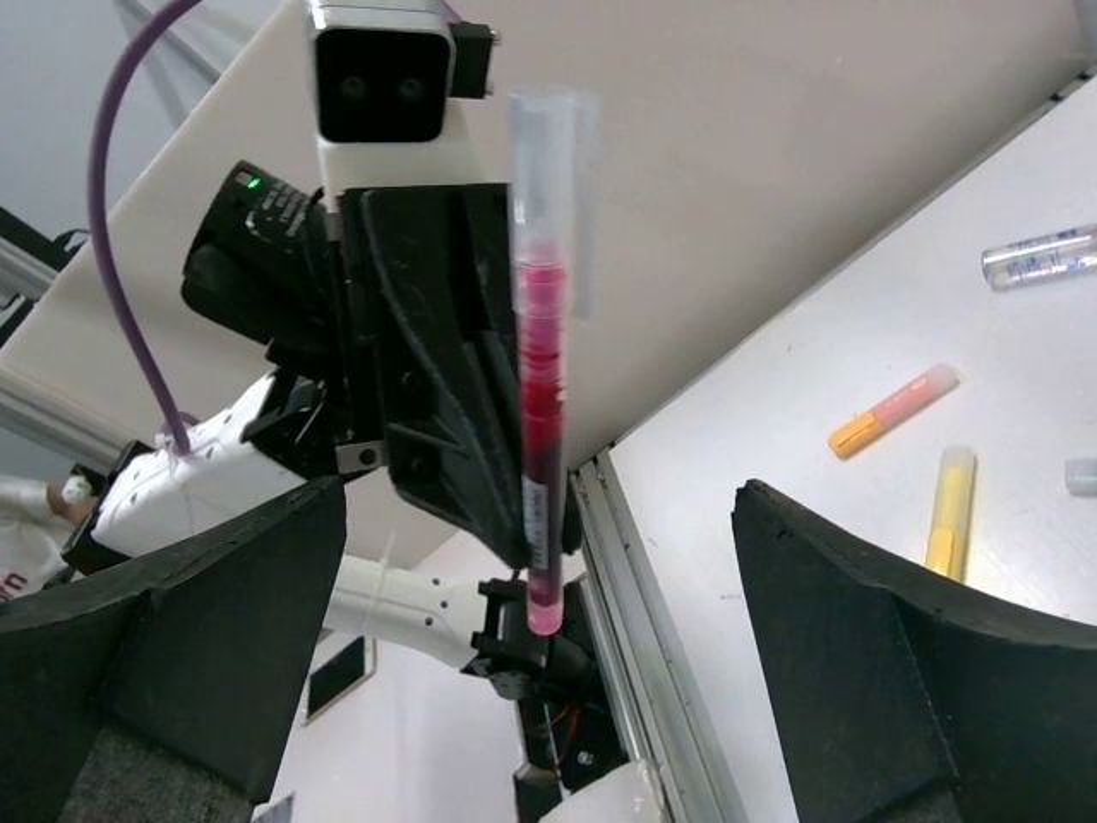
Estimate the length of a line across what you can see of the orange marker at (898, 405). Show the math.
Real size ≈ 12.0 cm
Edges: (834, 449), (952, 370)
Apparent size = sqrt((952 - 834)^2 + (449 - 370)^2) = 142 px
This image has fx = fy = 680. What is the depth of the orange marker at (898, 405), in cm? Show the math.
Distance from the camera = focal length * real size / apparent size = 680 * 12.0 / 142 = 57.5 cm
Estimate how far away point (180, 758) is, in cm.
8.6
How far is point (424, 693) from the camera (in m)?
0.800
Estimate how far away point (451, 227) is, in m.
0.213
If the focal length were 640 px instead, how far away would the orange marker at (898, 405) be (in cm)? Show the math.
Distance from the camera = focal length * real size / apparent size = 640 * 12.0 / 142 = 54.1 cm
